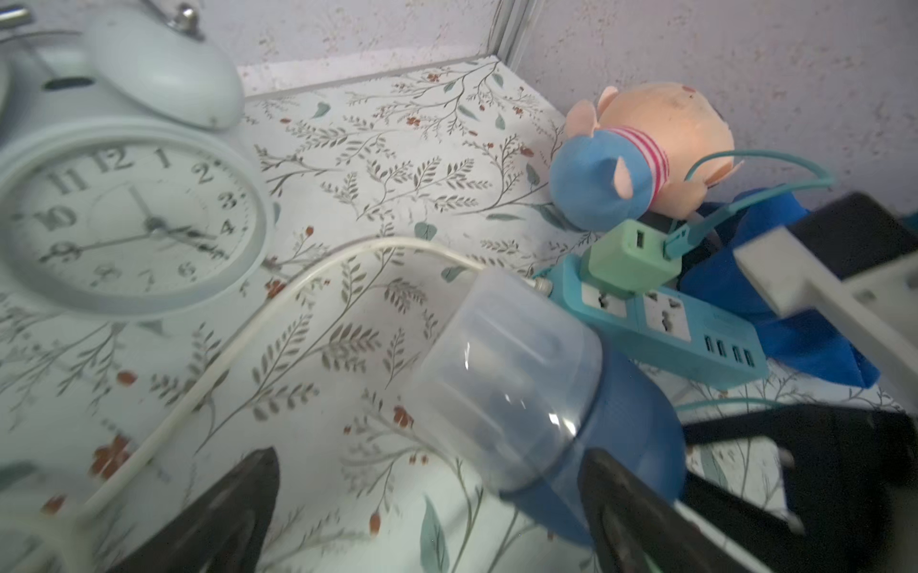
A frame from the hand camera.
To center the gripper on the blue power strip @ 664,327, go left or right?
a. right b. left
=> a
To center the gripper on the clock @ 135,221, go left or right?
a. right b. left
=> b
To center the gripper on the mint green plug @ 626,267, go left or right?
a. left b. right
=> b
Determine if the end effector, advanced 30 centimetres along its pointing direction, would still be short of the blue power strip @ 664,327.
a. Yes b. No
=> b
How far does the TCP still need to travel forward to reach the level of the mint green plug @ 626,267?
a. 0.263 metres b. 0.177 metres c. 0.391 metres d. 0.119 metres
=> d
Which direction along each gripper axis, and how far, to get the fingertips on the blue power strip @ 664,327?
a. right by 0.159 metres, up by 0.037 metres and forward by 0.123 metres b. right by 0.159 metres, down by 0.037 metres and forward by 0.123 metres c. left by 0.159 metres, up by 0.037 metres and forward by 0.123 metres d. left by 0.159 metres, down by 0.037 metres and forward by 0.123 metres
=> b
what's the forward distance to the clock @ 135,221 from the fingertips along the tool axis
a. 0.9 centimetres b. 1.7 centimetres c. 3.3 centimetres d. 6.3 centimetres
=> d
